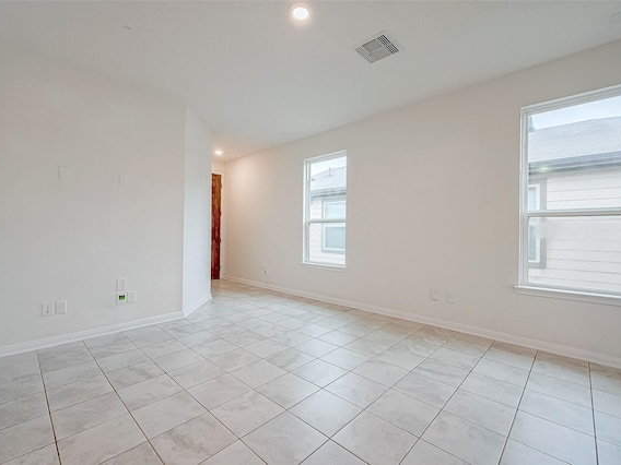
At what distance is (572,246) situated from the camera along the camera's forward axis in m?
2.83

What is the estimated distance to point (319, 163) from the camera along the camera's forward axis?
16.6ft

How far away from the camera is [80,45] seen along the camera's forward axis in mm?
2559

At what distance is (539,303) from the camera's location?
2.89 meters

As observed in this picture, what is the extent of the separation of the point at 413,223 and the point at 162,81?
3401 mm

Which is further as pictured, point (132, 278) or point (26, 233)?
point (132, 278)

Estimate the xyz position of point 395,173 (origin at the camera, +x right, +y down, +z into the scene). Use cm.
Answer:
(113, -80, 393)

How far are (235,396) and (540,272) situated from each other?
307cm

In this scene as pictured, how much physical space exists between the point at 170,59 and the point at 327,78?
5.19ft

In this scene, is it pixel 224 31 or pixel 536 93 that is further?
pixel 536 93

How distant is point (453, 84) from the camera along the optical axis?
326cm

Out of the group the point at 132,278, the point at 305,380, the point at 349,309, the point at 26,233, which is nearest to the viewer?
the point at 305,380

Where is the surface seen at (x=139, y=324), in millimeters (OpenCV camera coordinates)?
(-2003, 1080, 3336)

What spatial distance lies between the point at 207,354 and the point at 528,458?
2.35 meters

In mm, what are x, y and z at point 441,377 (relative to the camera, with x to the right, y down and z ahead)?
(1022, 1138, 2308)

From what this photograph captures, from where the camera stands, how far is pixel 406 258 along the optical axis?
3.81 m

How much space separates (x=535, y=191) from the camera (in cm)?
301

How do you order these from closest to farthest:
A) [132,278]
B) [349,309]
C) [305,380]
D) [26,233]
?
[305,380], [26,233], [132,278], [349,309]

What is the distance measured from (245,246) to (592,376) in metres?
5.35

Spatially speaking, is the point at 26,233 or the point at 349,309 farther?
the point at 349,309

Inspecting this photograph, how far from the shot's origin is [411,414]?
1.83m

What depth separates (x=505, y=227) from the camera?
10.1 feet

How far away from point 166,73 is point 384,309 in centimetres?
385
